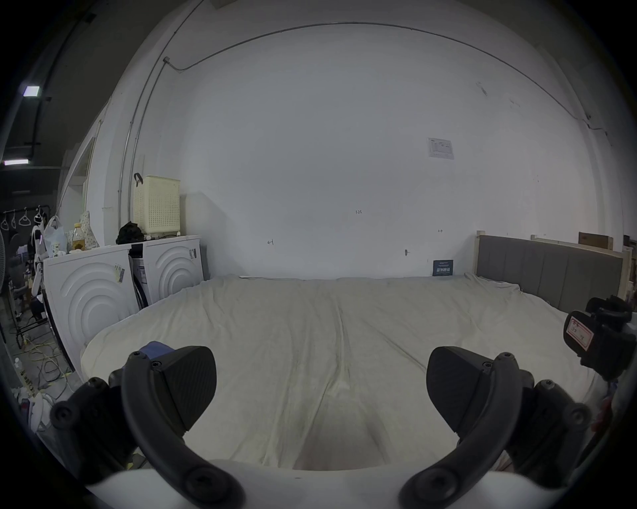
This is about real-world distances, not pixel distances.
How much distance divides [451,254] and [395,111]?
1172 millimetres

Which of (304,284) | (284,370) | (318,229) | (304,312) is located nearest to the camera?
(284,370)

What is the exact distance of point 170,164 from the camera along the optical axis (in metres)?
1.427

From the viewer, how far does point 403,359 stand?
0.429 metres

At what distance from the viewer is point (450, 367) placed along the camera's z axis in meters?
0.061

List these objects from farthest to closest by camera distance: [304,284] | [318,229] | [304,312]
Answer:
[318,229] > [304,284] > [304,312]

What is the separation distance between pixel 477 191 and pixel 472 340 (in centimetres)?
126.6

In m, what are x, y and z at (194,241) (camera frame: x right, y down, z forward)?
(-0.964, -0.110, 1.264)

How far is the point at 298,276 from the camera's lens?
4.501ft

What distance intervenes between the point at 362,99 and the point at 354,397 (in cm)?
172.5

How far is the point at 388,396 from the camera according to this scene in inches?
12.38

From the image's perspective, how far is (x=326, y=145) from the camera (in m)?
1.216

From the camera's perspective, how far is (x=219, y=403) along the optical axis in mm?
286

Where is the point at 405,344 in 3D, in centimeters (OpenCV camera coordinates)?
(26.0, 26.8, 48.7)

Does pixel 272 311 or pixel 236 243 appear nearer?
pixel 272 311

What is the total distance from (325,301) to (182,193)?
1.658 meters

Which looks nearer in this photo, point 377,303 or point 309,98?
point 377,303

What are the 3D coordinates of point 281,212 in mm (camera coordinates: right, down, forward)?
(-268, -307, 1329)

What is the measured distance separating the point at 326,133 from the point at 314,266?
989 millimetres

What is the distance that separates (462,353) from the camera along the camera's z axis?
0.198 feet

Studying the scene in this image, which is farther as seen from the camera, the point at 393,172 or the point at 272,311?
the point at 393,172

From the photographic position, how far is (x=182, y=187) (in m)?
1.434

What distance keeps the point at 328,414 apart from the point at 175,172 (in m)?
2.180
